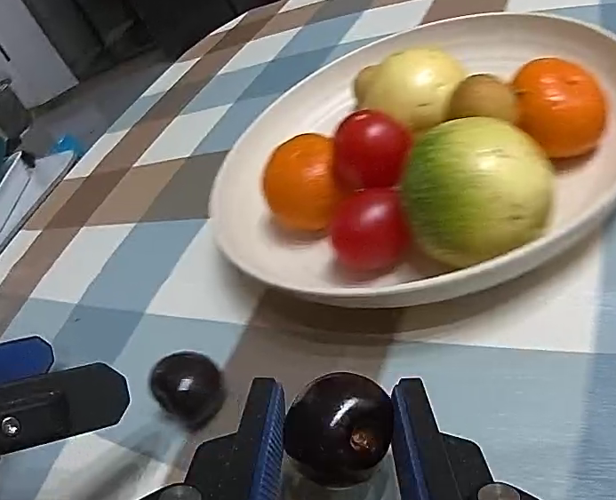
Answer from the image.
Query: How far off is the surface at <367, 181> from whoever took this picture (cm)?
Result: 19.5 centimeters
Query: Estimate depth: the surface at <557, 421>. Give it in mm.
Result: 133 millimeters
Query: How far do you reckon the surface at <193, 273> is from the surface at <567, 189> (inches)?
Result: 6.8 inches
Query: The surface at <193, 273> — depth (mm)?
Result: 260 millimeters
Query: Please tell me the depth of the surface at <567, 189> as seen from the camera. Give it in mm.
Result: 186 millimeters
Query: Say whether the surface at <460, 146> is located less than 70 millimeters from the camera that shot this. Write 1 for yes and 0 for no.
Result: 0
